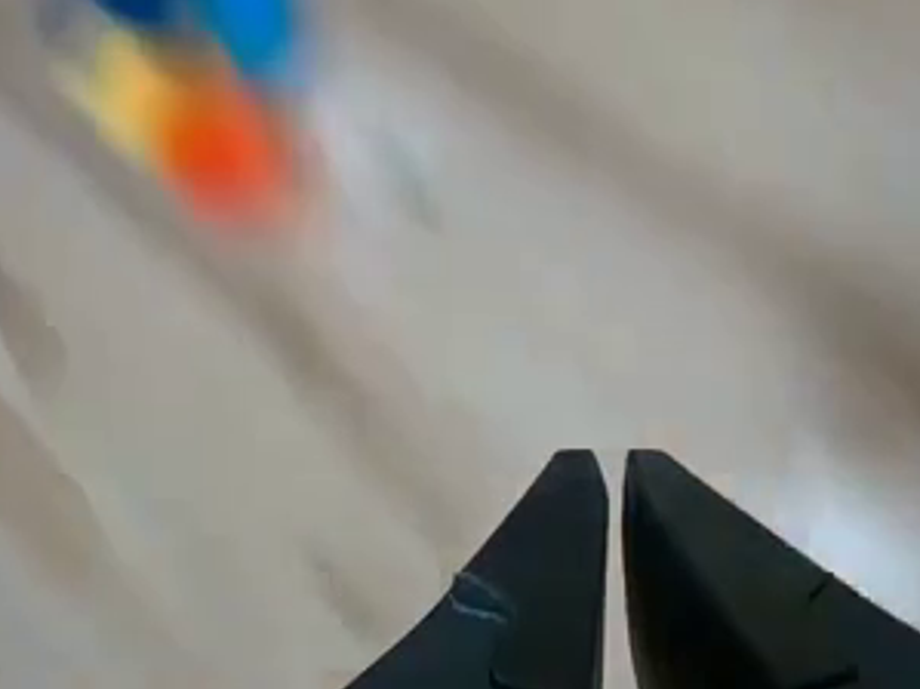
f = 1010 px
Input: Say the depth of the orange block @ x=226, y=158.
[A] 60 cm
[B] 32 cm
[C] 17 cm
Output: [B]
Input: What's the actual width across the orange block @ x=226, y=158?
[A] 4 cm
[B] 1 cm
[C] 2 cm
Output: [A]
